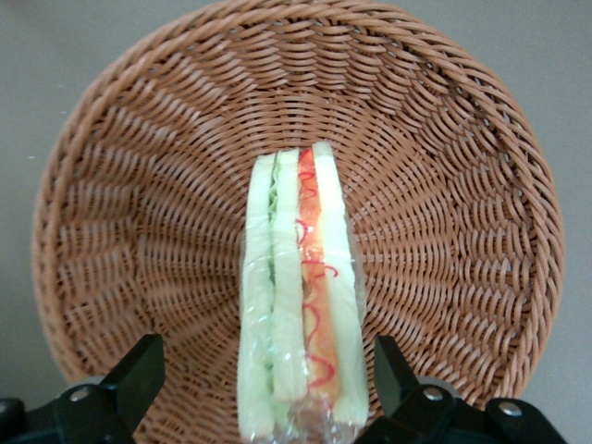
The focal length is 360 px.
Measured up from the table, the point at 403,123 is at two centimetres.
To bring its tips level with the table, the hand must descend nine centimetres.
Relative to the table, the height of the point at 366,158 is two centimetres.
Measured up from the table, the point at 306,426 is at thirteen centimetres.
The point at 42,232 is five centimetres above the table.
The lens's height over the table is twenty-five centimetres.
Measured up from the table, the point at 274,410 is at thirteen centimetres.
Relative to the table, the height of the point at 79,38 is zero centimetres.
